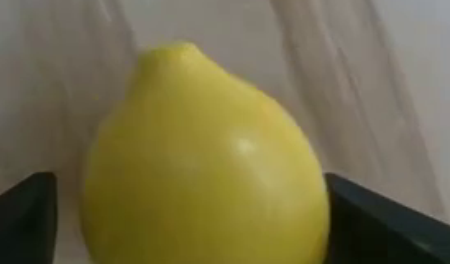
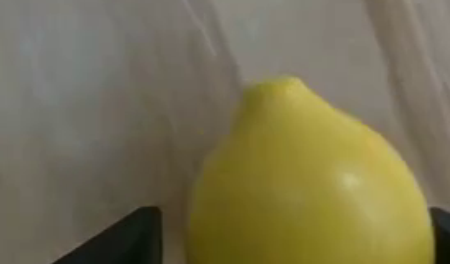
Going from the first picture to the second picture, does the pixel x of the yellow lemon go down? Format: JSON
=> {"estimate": "no"}
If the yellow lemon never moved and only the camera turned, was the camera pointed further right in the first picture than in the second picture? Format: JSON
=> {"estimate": "yes"}
